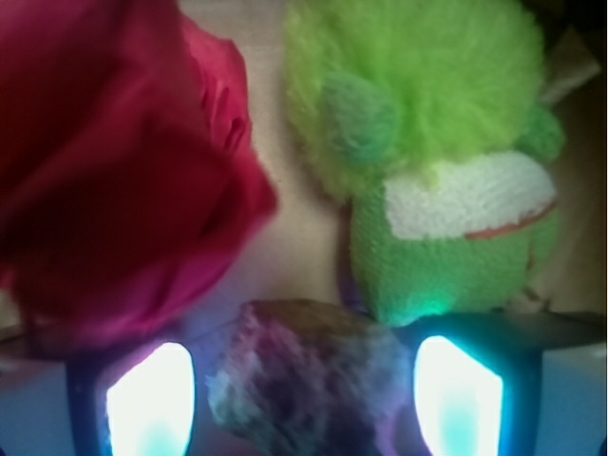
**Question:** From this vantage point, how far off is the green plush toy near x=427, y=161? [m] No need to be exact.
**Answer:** Around 0.05 m

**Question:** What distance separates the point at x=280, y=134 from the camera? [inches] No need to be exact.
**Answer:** Around 3 in

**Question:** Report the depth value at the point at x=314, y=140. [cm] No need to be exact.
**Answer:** Around 6 cm

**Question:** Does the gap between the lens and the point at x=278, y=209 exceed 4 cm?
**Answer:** Yes

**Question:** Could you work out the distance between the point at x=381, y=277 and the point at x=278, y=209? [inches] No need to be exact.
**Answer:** Around 1 in

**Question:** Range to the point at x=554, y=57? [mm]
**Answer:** Around 73 mm

